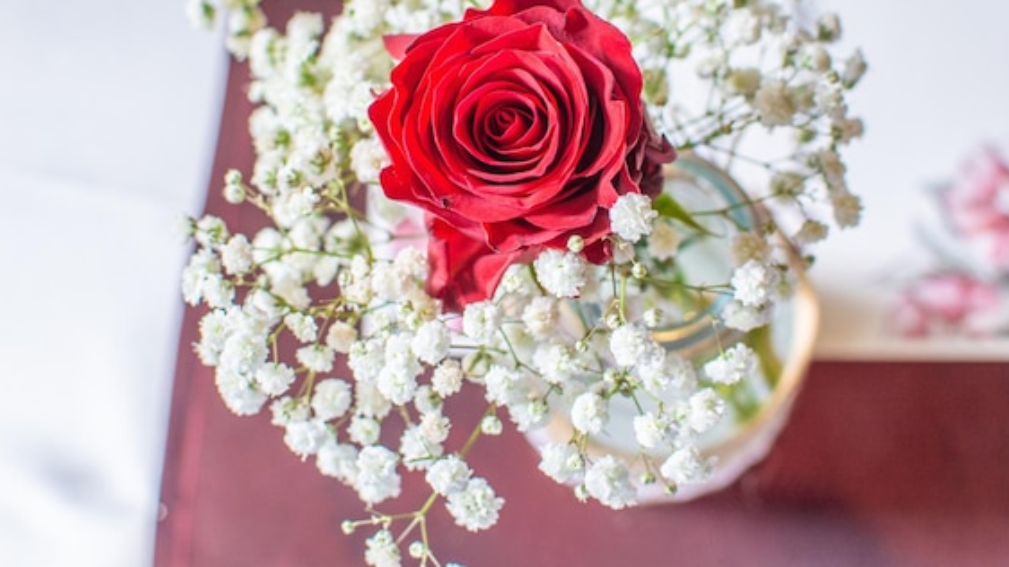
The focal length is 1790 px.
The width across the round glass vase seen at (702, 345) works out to 3 in.
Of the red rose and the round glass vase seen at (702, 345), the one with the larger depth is the round glass vase.
